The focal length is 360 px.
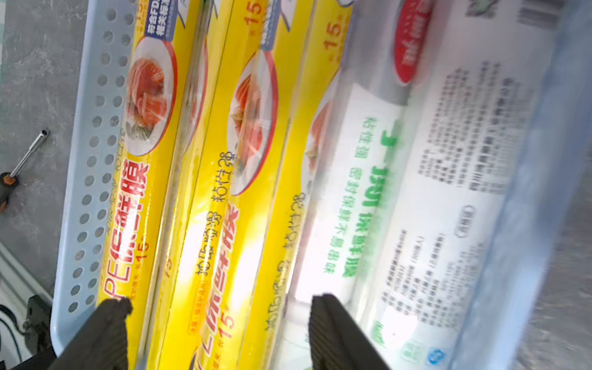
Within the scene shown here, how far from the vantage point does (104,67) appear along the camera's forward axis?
23.0 cm

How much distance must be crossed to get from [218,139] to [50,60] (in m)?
0.324

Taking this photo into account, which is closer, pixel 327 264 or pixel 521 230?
pixel 521 230

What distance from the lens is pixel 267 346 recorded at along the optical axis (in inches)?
8.20

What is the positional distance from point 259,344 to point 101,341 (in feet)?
0.451

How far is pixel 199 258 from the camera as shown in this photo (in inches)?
8.34

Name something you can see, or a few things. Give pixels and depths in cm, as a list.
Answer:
- screwdriver (24, 160): 40.4 cm

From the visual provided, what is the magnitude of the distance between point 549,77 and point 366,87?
6.7cm

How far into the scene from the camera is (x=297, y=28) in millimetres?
158

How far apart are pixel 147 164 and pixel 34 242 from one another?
33.8 centimetres

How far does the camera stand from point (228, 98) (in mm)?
186

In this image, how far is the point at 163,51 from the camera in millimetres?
196

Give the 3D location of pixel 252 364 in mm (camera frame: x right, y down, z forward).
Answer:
(-26, 85, 205)

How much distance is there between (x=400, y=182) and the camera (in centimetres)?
18.8

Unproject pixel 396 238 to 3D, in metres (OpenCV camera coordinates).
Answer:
(0.044, 0.021, 0.191)

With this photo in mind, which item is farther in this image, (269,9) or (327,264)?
(327,264)

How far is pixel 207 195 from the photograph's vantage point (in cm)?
20.1
